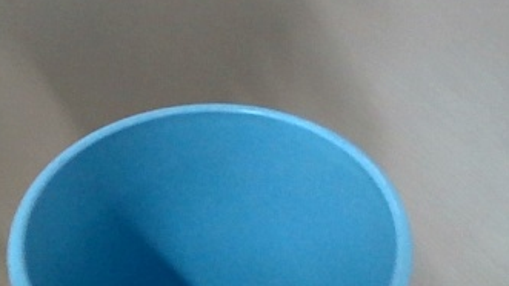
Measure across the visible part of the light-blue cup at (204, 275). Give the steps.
Physical size ≈ 7.2 cm
Opposite edges: (9, 275), (408, 275)
Size in pixels = 408 - 9 = 399 px
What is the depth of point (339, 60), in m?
0.237
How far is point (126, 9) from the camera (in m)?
0.245
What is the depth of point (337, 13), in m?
0.235
